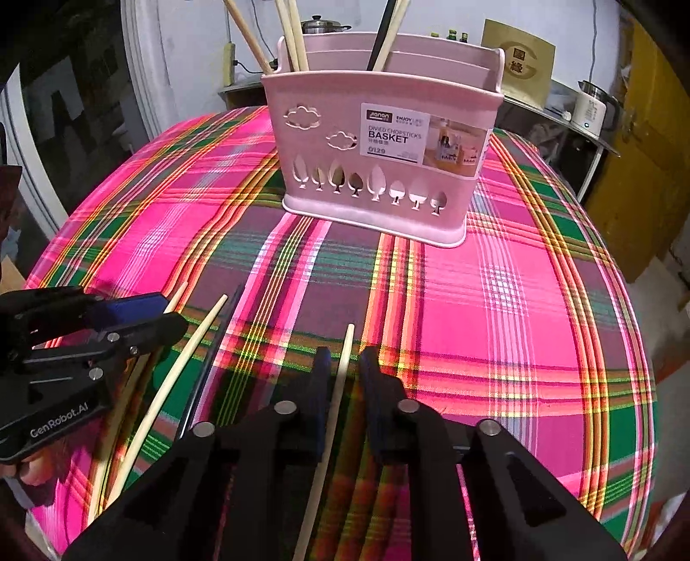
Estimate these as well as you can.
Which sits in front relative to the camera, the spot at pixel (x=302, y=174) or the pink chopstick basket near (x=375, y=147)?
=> The pink chopstick basket near (x=375, y=147)
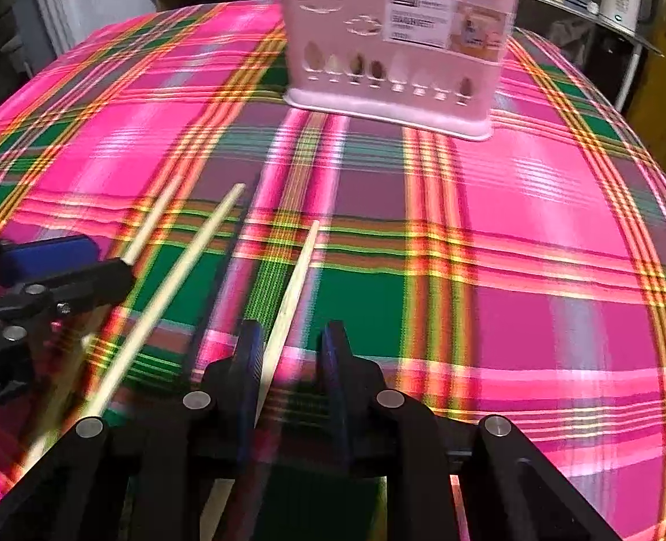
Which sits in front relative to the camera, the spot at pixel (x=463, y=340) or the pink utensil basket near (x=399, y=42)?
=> The spot at pixel (x=463, y=340)
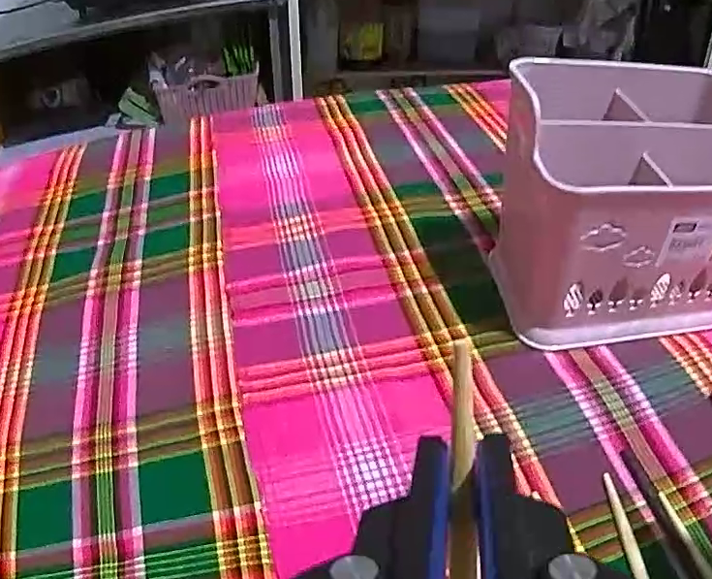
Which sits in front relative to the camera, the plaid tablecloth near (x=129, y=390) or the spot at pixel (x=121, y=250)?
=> The plaid tablecloth near (x=129, y=390)
